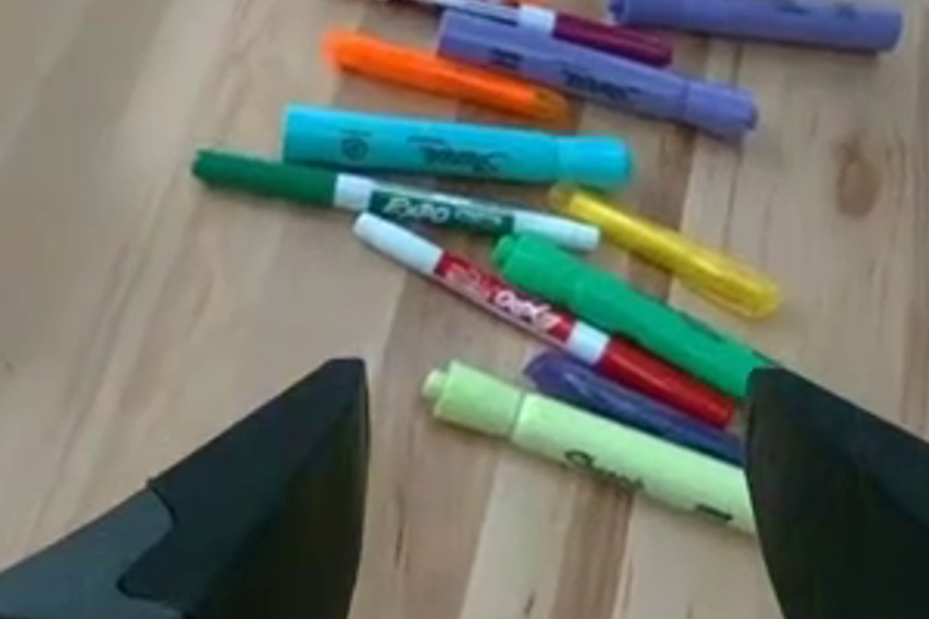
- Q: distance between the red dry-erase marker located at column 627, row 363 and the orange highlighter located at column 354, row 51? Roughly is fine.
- roughly 15 centimetres
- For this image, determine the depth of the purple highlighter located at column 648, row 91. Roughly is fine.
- roughly 37 centimetres
